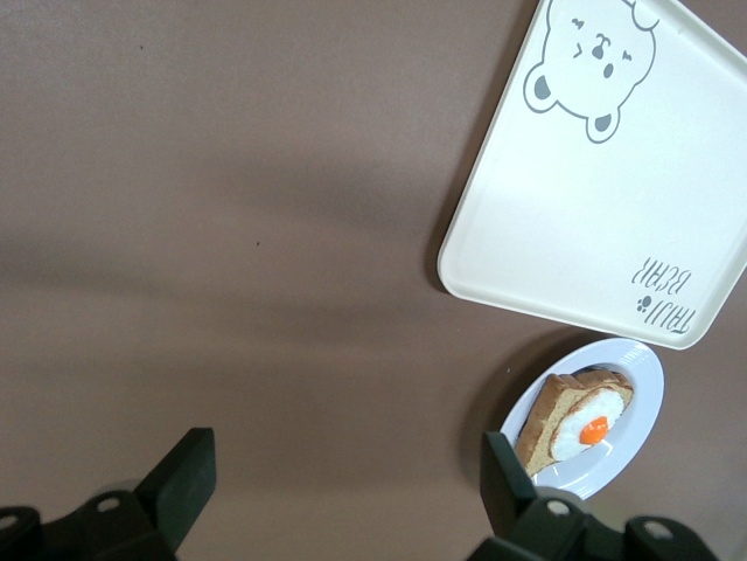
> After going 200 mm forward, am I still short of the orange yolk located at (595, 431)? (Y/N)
Y
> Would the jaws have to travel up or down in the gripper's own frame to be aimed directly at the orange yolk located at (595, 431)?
down
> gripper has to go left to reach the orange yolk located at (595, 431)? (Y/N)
N
